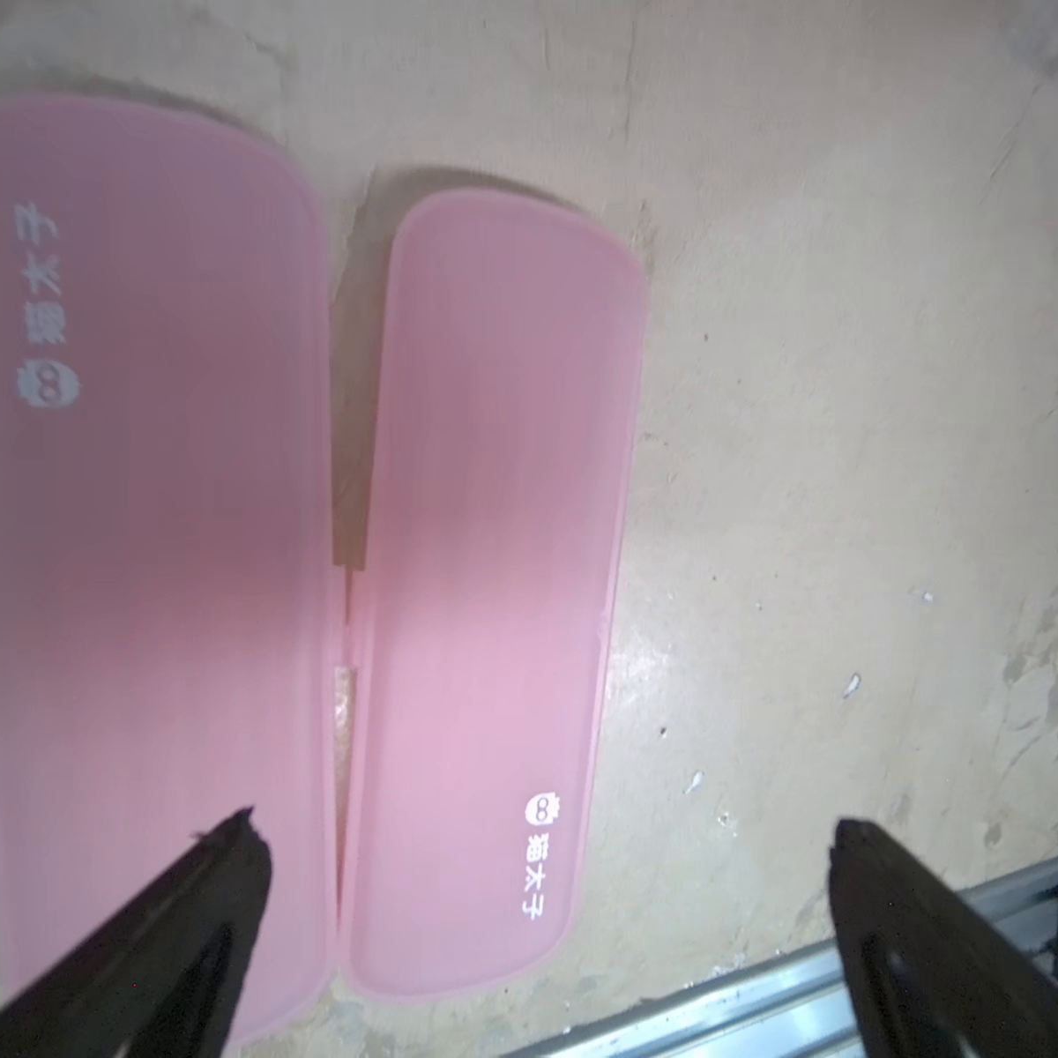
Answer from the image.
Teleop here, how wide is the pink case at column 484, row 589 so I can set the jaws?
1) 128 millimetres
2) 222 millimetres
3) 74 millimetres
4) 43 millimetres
3

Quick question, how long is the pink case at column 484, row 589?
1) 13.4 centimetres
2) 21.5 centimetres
2

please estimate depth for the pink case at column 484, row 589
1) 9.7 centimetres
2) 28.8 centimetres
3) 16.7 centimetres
3

